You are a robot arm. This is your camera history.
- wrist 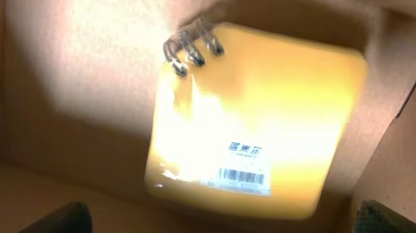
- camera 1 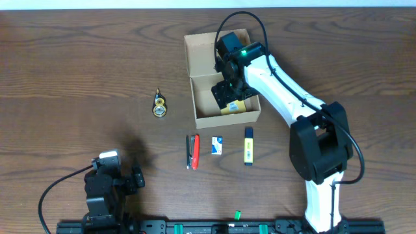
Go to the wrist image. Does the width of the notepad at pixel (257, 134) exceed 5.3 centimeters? Yes.
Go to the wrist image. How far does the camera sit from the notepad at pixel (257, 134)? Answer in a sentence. The notepad at pixel (257, 134) sits about 13.1 centimeters away.
